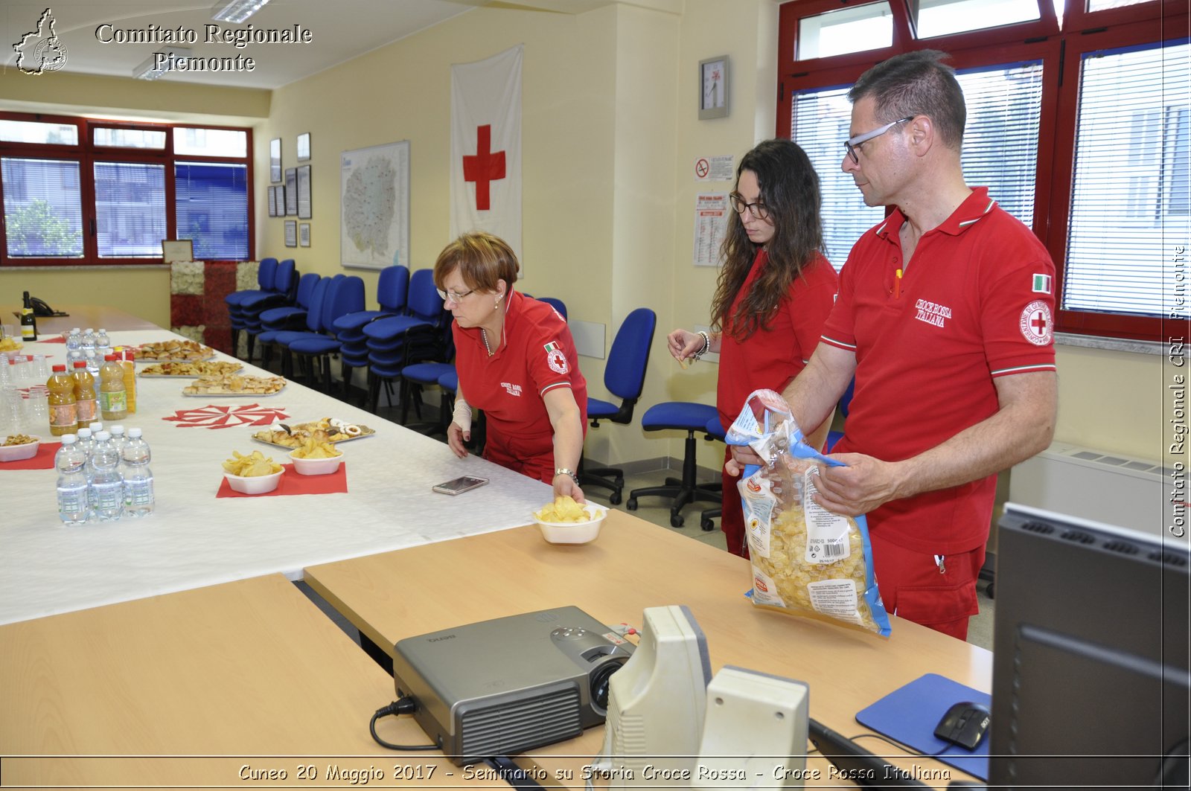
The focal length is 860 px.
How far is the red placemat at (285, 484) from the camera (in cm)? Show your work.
Edge pixels: (221, 481), (346, 477)
Physical size ≈ 32.6 cm
Apparent size = √((346 − 221)² + (481 − 477)²) = 125 px
Depth = focal length × physical size / apparent size = 860 × 32.6 / 125 = 224.3 cm
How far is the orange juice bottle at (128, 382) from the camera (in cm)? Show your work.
Edge pixels: (120, 351), (135, 413)
Physical size ≈ 22.5 cm
Apparent size = √((135 − 120)² + (413 − 351)²) = 64 px
Depth = focal length × physical size / apparent size = 860 × 22.5 / 64 = 302.3 cm
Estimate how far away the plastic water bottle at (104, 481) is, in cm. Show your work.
Edge pixels: (102, 430), (108, 520)
Physical size ≈ 20.0 cm
Apparent size = √((108 − 102)² + (520 − 430)²) = 90 px
Depth = focal length × physical size / apparent size = 860 × 20.0 / 90 = 191.1 cm
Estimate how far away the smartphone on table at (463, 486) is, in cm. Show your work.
Edge pixels: (436, 492), (483, 478)
Physical size ≈ 12.8 cm
Apparent size = √((483 − 436)² + (492 − 478)²) = 49 px
Depth = focal length × physical size / apparent size = 860 × 12.8 / 49 = 224.7 cm
